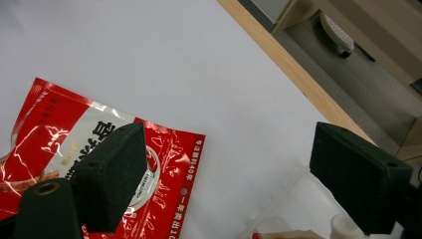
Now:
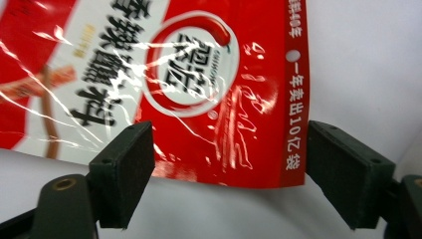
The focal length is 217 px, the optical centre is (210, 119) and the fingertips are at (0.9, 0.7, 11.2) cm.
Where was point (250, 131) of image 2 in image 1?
[150, 229]
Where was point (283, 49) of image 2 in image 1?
[180, 186]
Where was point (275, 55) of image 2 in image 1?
[175, 188]
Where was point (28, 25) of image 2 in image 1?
[38, 142]
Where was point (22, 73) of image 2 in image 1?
[27, 175]
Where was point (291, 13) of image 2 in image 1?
[191, 164]
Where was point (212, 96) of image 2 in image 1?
[137, 203]
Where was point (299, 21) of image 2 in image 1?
[193, 170]
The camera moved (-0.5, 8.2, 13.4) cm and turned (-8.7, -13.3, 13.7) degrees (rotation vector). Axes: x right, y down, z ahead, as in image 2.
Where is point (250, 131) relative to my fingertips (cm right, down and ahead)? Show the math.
In image 1: (150, 229)
Lens distortion: small
With the camera's turn undone = (150, 229) rotated by (8.7, 13.3, -13.7) degrees = (225, 193)
Disparity in y = 193 − 131 = 62 px
Pixels from centre = 193 − 119 = 74 px
Depth = (focal length × move down − pixels from centre × move ahead) / disparity = (217 × 8.2 − 74 × 13.4) / 62 = (1779.4 − 991.6) / 62 = 787.8 / 62 = 12.7 cm
Right of the camera = (x − centre x) × depth / focal length = (250 − 210) × 12.7 / 217 = 2.3 cm
Down from the camera = (y − centre y) × depth / focal length = (131 − 119) × 12.7 / 217 = 0.7 cm
Offset = (right, down, depth) − fingertips = (2.3, 0.7, 12.7) − (0.9, 0.7, 11.2) = (1.4, 0.0, 1.5) cm
Between the fingers? maybe
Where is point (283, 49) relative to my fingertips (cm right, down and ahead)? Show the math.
In image 1: (180, 186)
Lens distortion: small
With the camera's turn undone = (180, 186) rotated by (8.7, 13.3, -13.7) degrees = (243, 151)
Disparity in y = 151 − 49 = 102 px
Pixels from centre = 151 − 119 = 32 px
Depth = (focal length × move down − pixels from centre × move ahead) / disparity = (217 × 8.2 − 32 × 13.4) / 102 = (1779.4 − 428.8) / 102 = 1350.6 / 102 = 13.2 cm
Right of the camera = (x − centre x) × depth / focal length = (283 − 210) × 13.2 / 217 = 4.4 cm
Down from the camera = (y − centre y) × depth / focal length = (49 − 119) × 13.2 / 217 = -4.3 cm
Offset = (right, down, depth) − fingertips = (4.4, -4.3, 13.2) − (0.9, 0.7, 11.2) = (3.5, -5.0, 2.0) cm
Between the fingers? no
